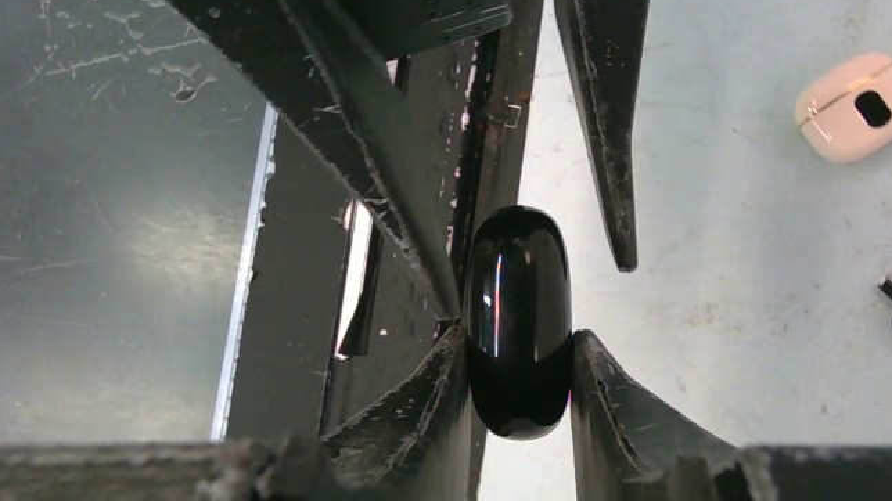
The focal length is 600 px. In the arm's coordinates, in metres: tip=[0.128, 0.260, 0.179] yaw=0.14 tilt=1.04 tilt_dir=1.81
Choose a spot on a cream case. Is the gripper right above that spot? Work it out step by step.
Cream case: pixel (859, 105)
Where the gripper would land: (521, 340)
Gap right in the image ≈ 0.137 m
Gap up in the image ≈ 0.113 m
Image right, in the arm's axes = (cos(yaw), sin(yaw)) = (cos(0.14), sin(0.14)) = (0.990, 0.140)
Image up, in the arm's axes = (-sin(yaw), cos(yaw)) = (-0.140, 0.990)
Move = gap right × image right + gap up × image up = 0.137 × (0.990, 0.140) + 0.113 × (-0.140, 0.990) = (0.120, 0.131) m
New position = tip + move = (0.128, 0.260) + (0.120, 0.131) = (0.248, 0.391) m
Distance to move = √(0.120² + 0.131²) = 0.178 m
Lined up (within 0.02 m)? 0.178 ≥ 0.02, so no
